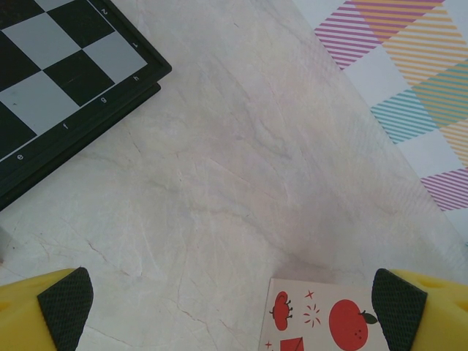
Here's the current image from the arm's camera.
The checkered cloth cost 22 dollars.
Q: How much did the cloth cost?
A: 22 dollars
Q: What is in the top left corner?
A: A chessboard
Q: how far away is the chessboard located at (59,88) from the camera in this shot
A rough figure will do.
A: 23 cm
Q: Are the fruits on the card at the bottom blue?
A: No, the fruits on the card are red.
Q: how far to strafe and how far to raise or lower to aim at the chessboard located at (59,88)
A rough figure will do.
A: 14 cm left and 4 cm up
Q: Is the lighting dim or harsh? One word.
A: Dim
